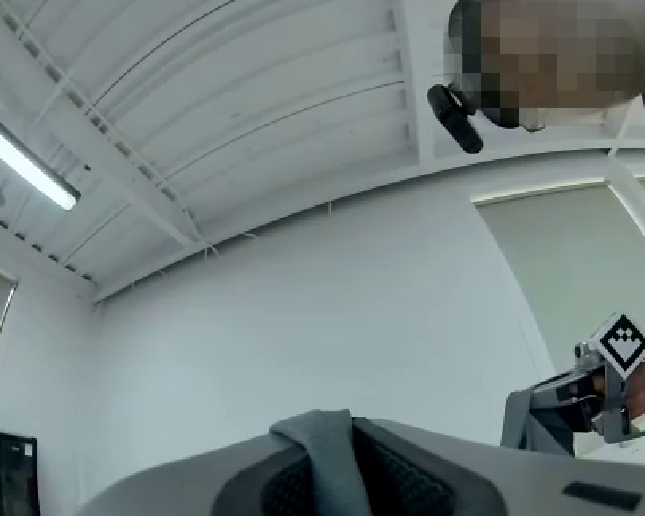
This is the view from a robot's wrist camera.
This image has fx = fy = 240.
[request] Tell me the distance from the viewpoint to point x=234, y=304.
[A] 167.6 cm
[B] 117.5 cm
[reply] [A] 167.6 cm
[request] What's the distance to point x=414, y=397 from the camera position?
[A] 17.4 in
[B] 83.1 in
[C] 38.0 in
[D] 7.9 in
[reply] [C] 38.0 in
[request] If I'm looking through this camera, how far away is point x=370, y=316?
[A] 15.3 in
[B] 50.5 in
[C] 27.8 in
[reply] [B] 50.5 in
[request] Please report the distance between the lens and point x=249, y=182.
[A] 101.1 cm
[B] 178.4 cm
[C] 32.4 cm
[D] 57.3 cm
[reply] [B] 178.4 cm
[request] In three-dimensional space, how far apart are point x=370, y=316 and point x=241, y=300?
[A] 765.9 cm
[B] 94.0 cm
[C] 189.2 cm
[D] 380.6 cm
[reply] [B] 94.0 cm
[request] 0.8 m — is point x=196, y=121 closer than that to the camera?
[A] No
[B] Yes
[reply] [A] No
